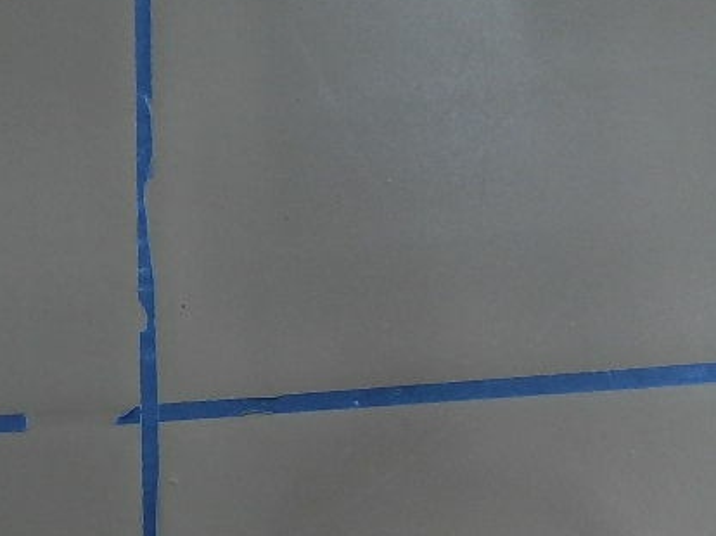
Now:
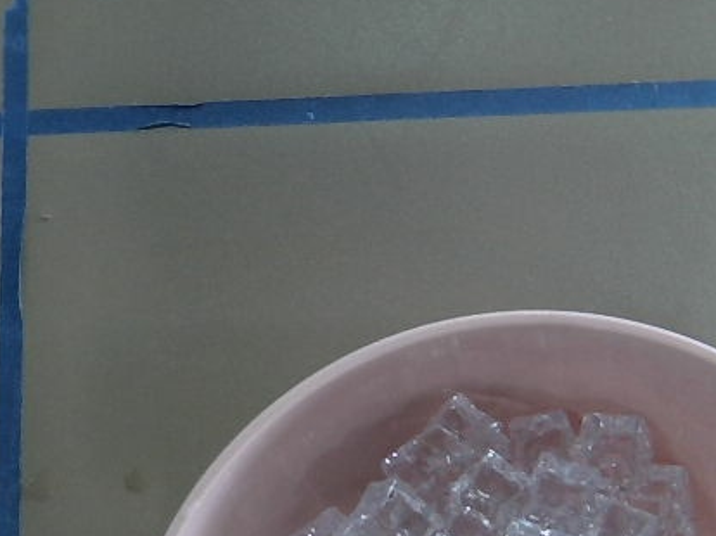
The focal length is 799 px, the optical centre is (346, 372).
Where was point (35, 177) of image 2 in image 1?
[164, 452]
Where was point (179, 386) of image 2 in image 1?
out of view
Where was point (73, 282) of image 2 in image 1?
[193, 528]
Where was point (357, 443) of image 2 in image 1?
out of view
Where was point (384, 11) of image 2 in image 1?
[406, 323]
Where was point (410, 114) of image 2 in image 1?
[428, 400]
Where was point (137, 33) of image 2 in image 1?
[231, 346]
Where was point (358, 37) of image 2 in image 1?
[388, 343]
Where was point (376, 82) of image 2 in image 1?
[402, 376]
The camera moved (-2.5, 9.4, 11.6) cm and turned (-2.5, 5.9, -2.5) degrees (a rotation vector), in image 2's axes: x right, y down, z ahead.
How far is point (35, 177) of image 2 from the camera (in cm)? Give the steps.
Same point in image 1: (164, 452)
Lens distortion: small
Without the rotation = (164, 452) rotated by (2.5, -5.9, 2.5) degrees = (73, 409)
Parallax in y = 409 - 177 = 232 px
Pixels from centre = 409 - 372 = 37 px
Depth = (focal length * move down - pixels from centre * move ahead) / parallax = (799 * 9.4 - 37 * 11.6) / 232 = (7510.6 - 429.2) / 232 = 7081.4 / 232 = 30.5 cm
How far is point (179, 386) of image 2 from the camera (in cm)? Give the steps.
Same point in image 1: out of view, so can't triangulate
Estimated depth ≈ 29.8 cm
